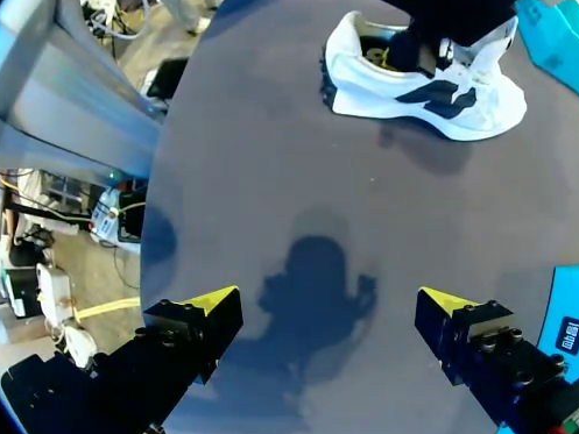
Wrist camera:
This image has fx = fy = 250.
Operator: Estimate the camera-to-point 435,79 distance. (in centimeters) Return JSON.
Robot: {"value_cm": 17.9}
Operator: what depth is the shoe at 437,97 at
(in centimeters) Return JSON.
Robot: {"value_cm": 20.1}
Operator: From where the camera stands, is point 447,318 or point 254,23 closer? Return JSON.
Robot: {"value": "point 447,318"}
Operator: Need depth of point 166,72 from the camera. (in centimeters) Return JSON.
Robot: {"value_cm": 80.8}
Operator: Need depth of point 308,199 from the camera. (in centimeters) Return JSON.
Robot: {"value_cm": 28.0}
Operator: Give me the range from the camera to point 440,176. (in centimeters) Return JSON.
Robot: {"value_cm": 25.6}
